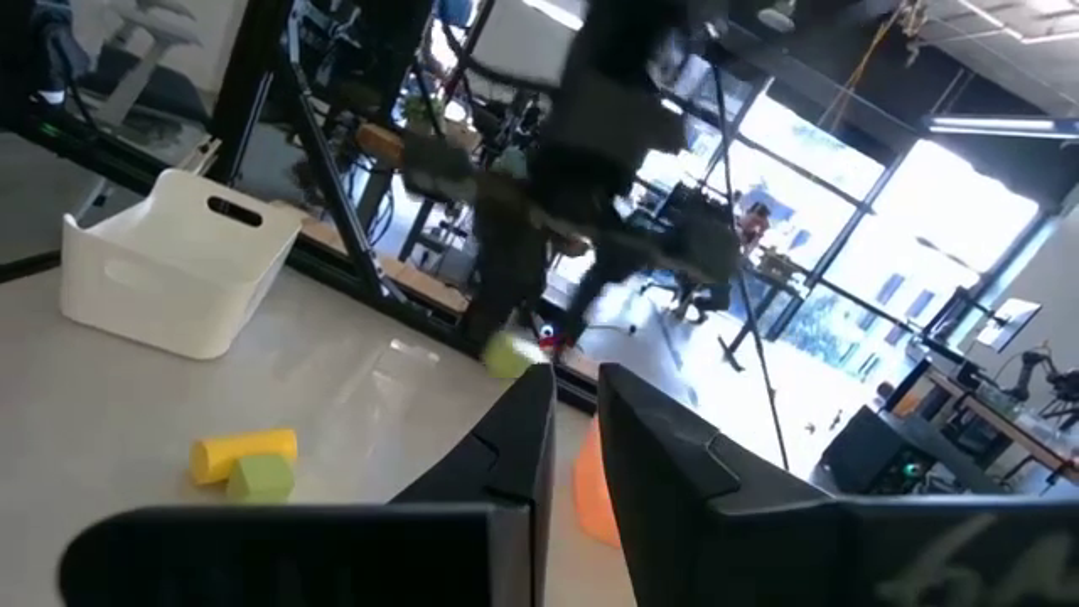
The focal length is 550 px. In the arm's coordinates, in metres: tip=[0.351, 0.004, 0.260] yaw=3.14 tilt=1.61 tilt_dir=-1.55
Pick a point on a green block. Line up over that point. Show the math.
Green block: pixel (260, 479)
Spot straight below the gripper: below the picture
Error right in the picture ≈ -0.085 m
Error up in the picture ≈ 0.192 m
Picture right, in the arm's axes = (cos(yaw), sin(yaw)) = (cos(3.14), sin(3.14)) = (-1.000, 0.002)
Picture up, in the arm's axes = (-sin(yaw), cos(yaw)) = (-0.002, -1.000)
Move = error right × picture right + error up × picture up = -0.085 × (-1.000, 0.002) + 0.192 × (-0.002, -1.000) = (0.085, -0.192) m
Goal = tip + move = (0.351, 0.004) + (0.085, -0.192) = (0.436, -0.188) m
Distance to move = √(0.085² + (-0.192)²) = 0.210 m
Lined up already (within 0.02 m)? 0.210 ≥ 0.02, so no
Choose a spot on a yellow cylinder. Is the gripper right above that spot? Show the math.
Yellow cylinder: pixel (214, 452)
Spot straight below the gripper: below the picture
Error right in the picture ≈ -0.119 m
Error up in the picture ≈ 0.200 m
Picture right, in the arm's axes = (cos(yaw), sin(yaw)) = (cos(3.14), sin(3.14)) = (-1.000, 0.002)
Picture up, in the arm's axes = (-sin(yaw), cos(yaw)) = (-0.002, -1.000)
Move = error right × picture right + error up × picture up = -0.119 × (-1.000, 0.002) + 0.200 × (-0.002, -1.000) = (0.119, -0.200) m
Goal = tip + move = (0.351, 0.004) + (0.119, -0.200) = (0.470, -0.196) m
Distance to move = √(0.119² + (-0.200)²) = 0.233 m
Lined up (within 0.02 m)? 0.233 ≥ 0.02, so no
